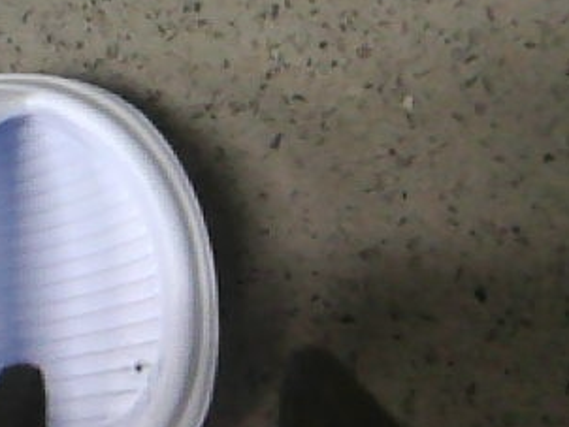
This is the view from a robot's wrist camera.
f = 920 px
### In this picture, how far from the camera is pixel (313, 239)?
roughly 20.2 cm

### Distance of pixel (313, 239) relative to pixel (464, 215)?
roughly 3.1 cm

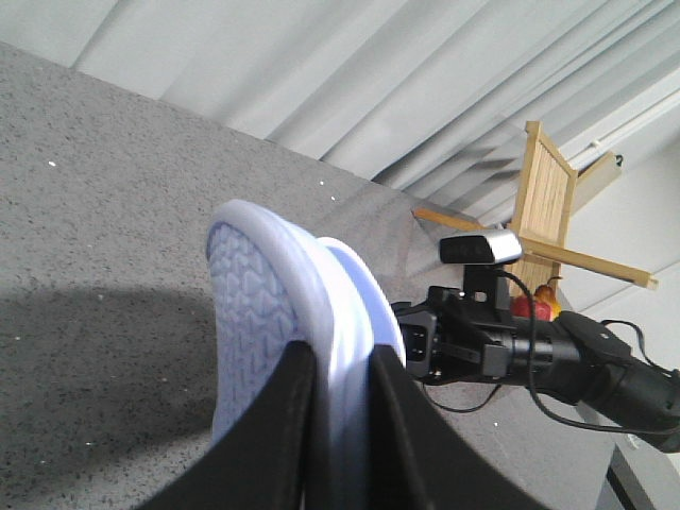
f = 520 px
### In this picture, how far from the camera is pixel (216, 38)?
roughly 51.0 cm

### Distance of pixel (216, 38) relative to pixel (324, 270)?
roughly 46.0 cm

